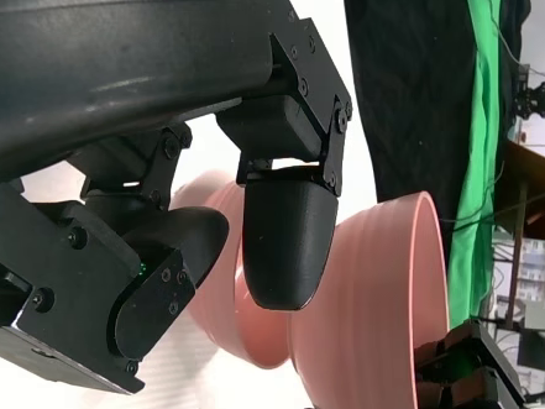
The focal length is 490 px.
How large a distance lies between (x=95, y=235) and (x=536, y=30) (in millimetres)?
1758

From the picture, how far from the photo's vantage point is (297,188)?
0.414ft

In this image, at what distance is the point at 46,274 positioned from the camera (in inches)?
3.27

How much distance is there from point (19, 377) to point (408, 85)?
0.770 metres

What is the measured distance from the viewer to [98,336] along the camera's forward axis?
95 millimetres

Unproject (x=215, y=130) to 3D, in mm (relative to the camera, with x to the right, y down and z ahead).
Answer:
(-37, -48, 318)

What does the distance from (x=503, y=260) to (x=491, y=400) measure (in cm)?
112.1

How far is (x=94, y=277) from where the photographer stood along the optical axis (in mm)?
94

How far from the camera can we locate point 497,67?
0.921 meters

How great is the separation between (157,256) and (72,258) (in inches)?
1.10

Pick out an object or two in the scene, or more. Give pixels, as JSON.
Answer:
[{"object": "held bowl", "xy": [373, 335]}]

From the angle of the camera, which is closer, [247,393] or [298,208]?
[298,208]

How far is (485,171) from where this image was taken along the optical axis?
933 mm

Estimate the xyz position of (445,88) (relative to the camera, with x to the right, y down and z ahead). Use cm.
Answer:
(29.0, -19.5, 81.7)

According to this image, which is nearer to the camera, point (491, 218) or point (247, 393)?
point (247, 393)

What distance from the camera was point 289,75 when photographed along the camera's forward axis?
106 mm

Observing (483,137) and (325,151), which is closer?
(325,151)

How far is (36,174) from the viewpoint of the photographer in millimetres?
203
